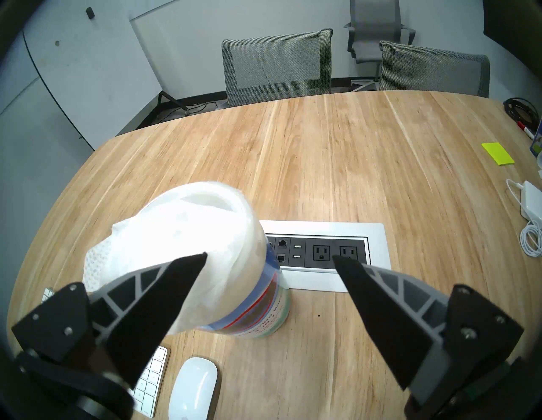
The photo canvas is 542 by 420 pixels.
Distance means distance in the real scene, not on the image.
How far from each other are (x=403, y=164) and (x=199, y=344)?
0.506m

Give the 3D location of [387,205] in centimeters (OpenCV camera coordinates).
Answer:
(21.8, 0.1, 36.2)

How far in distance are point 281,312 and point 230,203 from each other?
16.1 cm

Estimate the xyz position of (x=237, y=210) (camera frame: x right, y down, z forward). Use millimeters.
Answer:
(-21, 4, 142)

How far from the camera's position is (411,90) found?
23.42 inches

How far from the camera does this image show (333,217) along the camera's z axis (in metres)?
0.369

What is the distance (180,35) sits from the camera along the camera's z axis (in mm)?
1883

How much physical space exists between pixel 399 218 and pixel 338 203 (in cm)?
10.9

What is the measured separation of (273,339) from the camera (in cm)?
26.8

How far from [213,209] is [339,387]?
10.55 inches

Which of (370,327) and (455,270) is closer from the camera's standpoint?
(370,327)

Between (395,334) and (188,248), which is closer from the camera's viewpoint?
(395,334)

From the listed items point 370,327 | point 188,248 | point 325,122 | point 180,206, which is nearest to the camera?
point 370,327

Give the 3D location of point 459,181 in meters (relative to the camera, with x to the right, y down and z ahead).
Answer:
(0.388, -0.046, 0.359)

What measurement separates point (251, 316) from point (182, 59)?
2751mm

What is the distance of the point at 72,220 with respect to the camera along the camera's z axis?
51.8 centimetres

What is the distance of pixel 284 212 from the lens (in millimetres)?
396

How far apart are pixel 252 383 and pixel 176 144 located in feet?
2.099

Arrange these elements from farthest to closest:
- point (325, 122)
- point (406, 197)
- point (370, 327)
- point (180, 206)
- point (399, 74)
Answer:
point (399, 74)
point (325, 122)
point (406, 197)
point (180, 206)
point (370, 327)

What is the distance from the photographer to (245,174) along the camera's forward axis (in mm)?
483

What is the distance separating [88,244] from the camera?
0.445 metres

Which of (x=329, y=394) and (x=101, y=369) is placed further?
(x=329, y=394)

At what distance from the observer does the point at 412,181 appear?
0.383m
